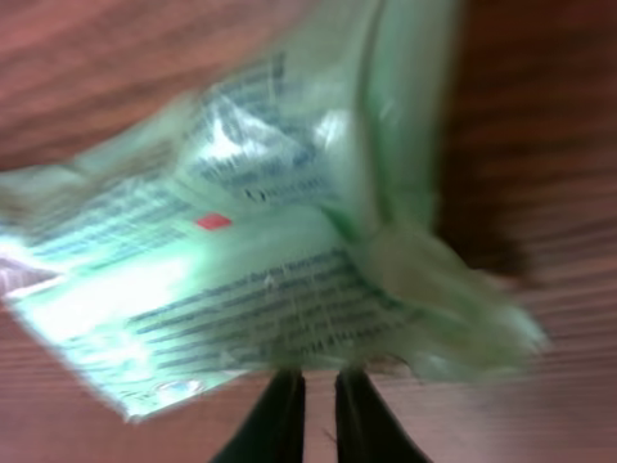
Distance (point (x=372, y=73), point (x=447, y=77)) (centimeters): 1.4
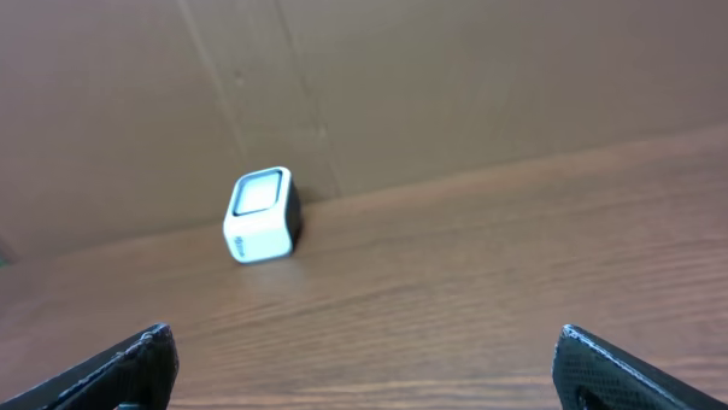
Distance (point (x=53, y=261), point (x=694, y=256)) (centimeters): 102.4
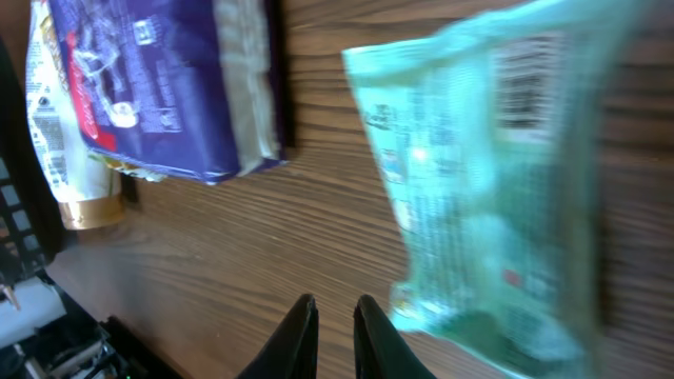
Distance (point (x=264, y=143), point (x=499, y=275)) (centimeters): 10.8
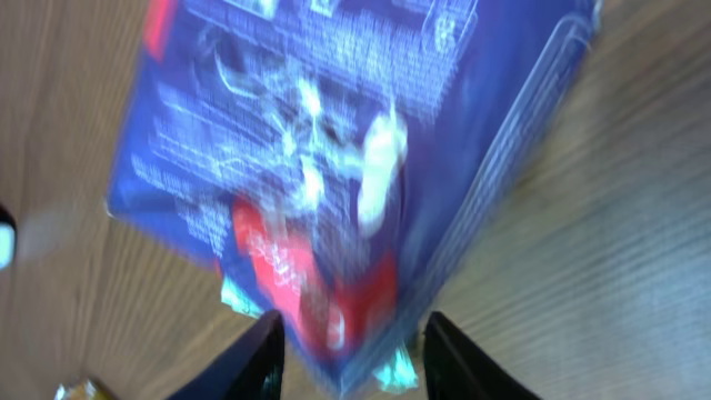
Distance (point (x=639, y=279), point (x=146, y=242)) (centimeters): 30.3
